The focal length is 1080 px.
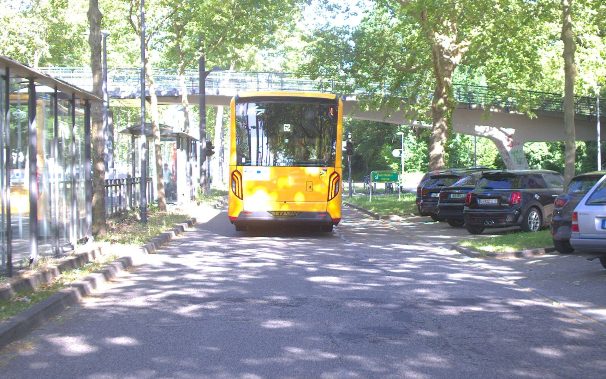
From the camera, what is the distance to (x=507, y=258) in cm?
1823

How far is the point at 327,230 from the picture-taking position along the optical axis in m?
23.4

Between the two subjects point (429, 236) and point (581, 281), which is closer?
point (581, 281)

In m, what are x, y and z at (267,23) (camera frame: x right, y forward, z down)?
(-1.35, 44.05, -6.56)

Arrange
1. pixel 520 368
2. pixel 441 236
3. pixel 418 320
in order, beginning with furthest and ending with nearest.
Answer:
1. pixel 441 236
2. pixel 418 320
3. pixel 520 368

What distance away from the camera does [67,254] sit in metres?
15.0

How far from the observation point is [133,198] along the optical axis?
2783cm

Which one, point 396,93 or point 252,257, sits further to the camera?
point 396,93

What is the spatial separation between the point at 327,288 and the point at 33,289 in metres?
4.11

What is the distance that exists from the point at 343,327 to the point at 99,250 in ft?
22.5

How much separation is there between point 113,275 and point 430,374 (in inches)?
276

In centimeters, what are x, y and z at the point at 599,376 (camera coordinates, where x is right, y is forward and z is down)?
(228, 825, 144)

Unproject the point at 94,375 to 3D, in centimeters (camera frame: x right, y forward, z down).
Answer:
(-155, 808, 140)

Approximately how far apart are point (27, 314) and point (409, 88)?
3719 centimetres

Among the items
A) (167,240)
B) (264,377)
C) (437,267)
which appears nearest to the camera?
(264,377)

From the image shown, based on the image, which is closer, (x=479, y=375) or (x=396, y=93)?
(x=479, y=375)

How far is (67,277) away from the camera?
540 inches

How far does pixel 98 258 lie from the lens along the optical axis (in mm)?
16204

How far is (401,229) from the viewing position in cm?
2889

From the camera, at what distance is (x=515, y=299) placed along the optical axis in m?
13.1

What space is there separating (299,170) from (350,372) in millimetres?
15255

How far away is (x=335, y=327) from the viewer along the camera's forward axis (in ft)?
35.1

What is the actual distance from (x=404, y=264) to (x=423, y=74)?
95.8ft
